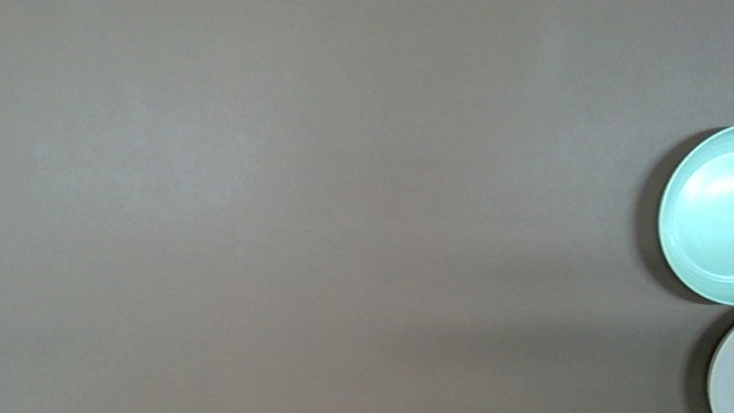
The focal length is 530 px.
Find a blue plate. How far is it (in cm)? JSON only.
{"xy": [704, 202], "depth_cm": 58.4}
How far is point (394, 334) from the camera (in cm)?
62.3
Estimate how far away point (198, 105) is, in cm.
60.0
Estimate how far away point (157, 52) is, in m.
0.595
